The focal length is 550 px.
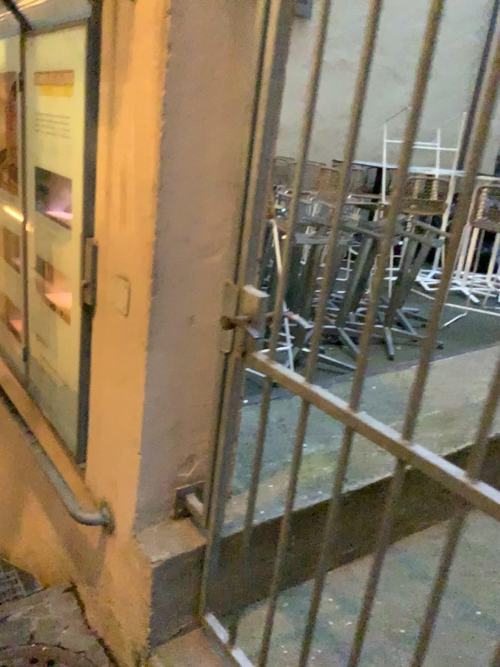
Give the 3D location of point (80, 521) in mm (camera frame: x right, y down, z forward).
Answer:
(-510, 591, 1676)

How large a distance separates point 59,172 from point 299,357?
154 centimetres

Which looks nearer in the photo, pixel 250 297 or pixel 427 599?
pixel 250 297

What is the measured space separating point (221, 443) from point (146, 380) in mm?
247

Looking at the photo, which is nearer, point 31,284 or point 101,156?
point 101,156

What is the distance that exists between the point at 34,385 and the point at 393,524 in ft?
4.84

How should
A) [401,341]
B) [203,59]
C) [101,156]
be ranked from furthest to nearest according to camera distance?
[401,341] → [101,156] → [203,59]

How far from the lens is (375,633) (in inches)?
66.1

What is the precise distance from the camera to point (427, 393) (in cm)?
244

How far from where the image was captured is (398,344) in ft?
11.1

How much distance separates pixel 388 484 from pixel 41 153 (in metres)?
1.61

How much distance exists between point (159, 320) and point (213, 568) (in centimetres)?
74

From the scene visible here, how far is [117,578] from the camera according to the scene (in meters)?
1.61

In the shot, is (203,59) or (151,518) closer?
(203,59)

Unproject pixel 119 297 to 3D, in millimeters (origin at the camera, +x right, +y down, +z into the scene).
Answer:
(-336, -76, 1436)

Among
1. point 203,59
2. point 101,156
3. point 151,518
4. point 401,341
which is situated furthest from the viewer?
point 401,341

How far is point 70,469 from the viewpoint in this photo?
71.2 inches

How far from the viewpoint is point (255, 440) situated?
4.28 feet

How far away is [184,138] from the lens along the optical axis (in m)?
1.26

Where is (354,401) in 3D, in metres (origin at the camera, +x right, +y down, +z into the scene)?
(0.32, 0.23, 1.67)

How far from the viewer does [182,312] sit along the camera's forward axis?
4.64 ft

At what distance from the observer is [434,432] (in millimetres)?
2258

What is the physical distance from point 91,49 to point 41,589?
1979mm
